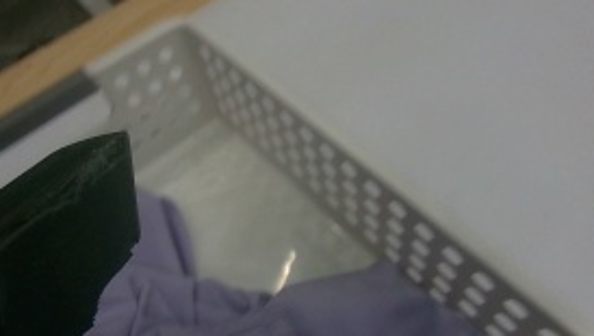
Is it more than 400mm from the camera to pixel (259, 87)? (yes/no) No
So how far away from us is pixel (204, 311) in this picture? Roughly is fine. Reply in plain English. In camera coordinates, pixel (204, 311) has a depth of 25cm.
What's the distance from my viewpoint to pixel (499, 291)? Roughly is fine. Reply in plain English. The distance from the camera to pixel (499, 291) is 18cm.
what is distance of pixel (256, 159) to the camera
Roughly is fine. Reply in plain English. Pixel (256, 159) lies at roughly 31cm from the camera.
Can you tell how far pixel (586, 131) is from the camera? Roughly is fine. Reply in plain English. The z-distance from the camera to pixel (586, 131) is 29cm.
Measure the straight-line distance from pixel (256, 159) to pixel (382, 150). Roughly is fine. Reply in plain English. Straight-line distance, pixel (256, 159) to pixel (382, 150): 8cm.
